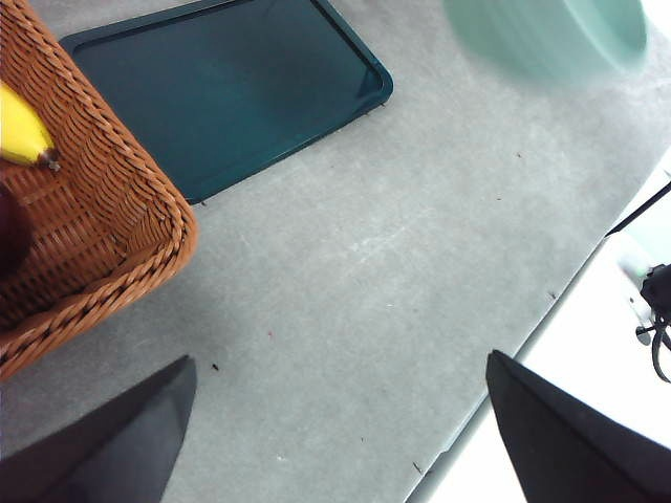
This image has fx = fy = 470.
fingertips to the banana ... left: 7in / up: 1in / forward: 7in
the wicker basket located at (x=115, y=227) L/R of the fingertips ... left
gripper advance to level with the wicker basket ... 8in
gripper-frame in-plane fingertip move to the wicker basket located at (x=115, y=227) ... left: 6in / down: 1in
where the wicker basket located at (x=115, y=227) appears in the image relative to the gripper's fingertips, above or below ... above
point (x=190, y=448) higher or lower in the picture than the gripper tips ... lower
